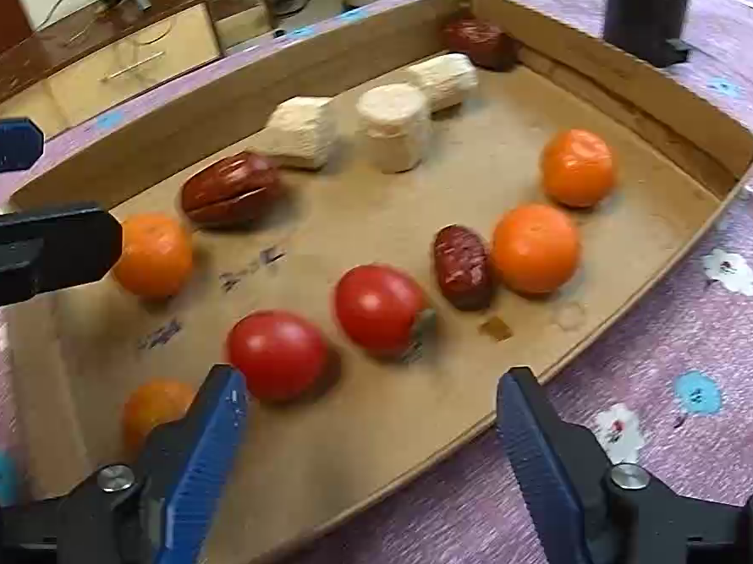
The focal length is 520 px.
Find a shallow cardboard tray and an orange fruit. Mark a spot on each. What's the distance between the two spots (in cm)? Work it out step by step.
Shallow cardboard tray: at (314, 462), depth ≈ 15.8 cm
Orange fruit: at (535, 241), depth ≈ 17.6 cm
Offset across the image ≈ 10.4 cm
Depth offset = 17.6 - 15.8 = 1.8 cm
Straight-line distance = sqrt(offset across the image^2 + depth offset^2) = sqrt(10.4^2 + 1.8^2) = 10.6 cm
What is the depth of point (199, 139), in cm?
26.0
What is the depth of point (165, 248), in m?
0.191
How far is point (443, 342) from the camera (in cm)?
18.2
